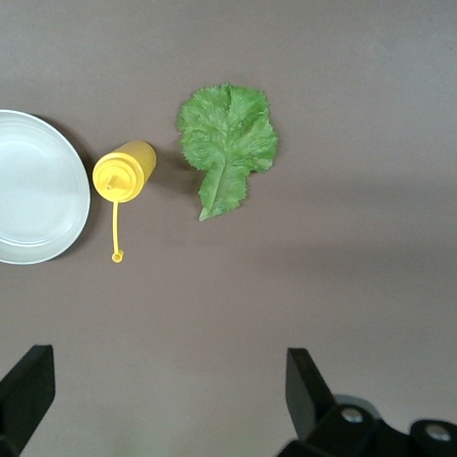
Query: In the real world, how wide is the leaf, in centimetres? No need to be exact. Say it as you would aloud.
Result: eleven centimetres
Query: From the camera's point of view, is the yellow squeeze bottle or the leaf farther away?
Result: the leaf
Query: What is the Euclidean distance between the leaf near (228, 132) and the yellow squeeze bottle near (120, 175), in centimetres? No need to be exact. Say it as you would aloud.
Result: seventeen centimetres
